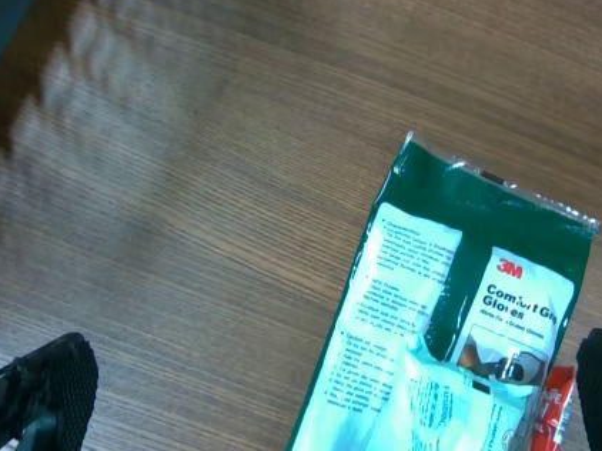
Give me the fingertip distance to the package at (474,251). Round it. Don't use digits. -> nineteen centimetres
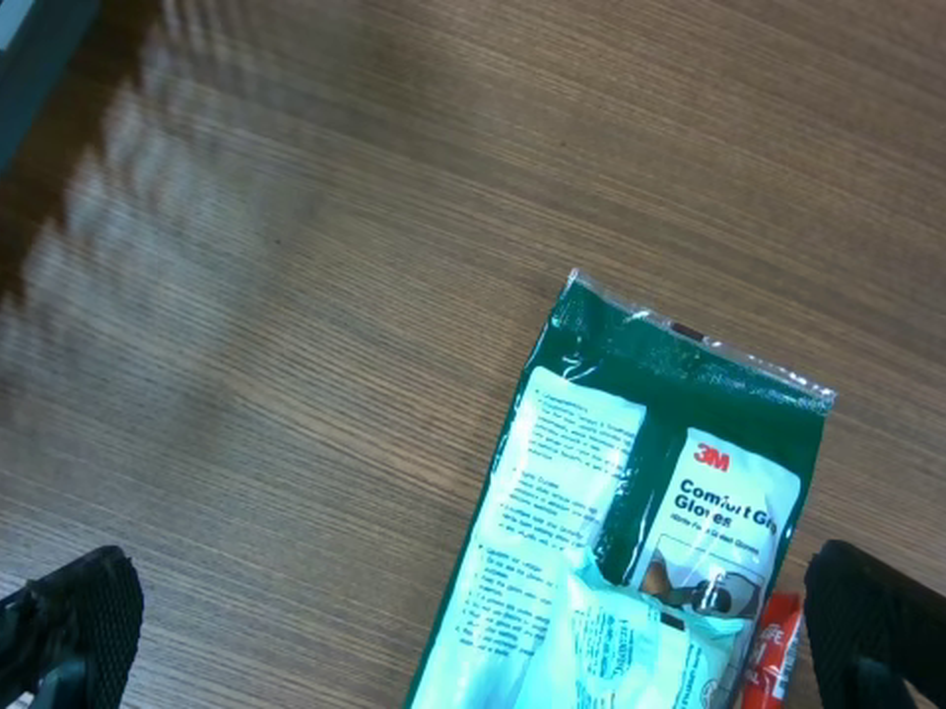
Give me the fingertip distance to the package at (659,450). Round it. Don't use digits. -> nineteen centimetres
